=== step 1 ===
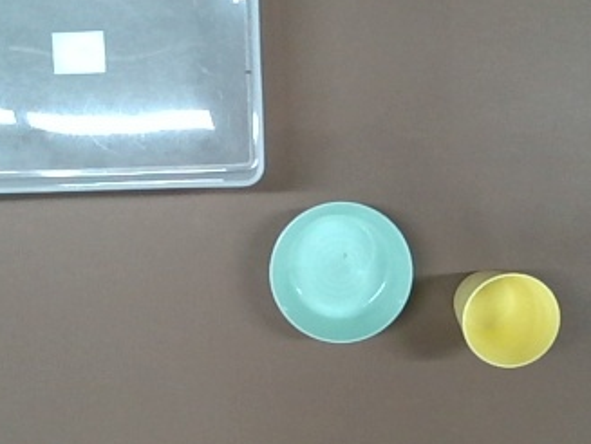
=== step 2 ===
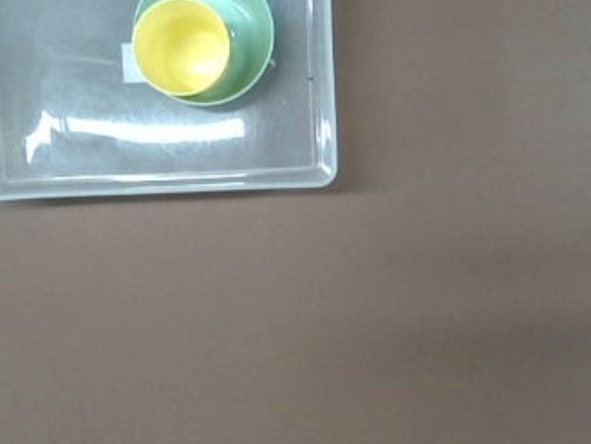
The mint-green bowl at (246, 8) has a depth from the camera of 61.5 centimeters.
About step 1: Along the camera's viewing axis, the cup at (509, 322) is 60.4 centimeters out.
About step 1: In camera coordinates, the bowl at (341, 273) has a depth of 63.4 centimeters.
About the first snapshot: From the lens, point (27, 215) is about 63.1 centimeters away.
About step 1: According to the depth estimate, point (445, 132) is 62.0 centimeters from the camera.
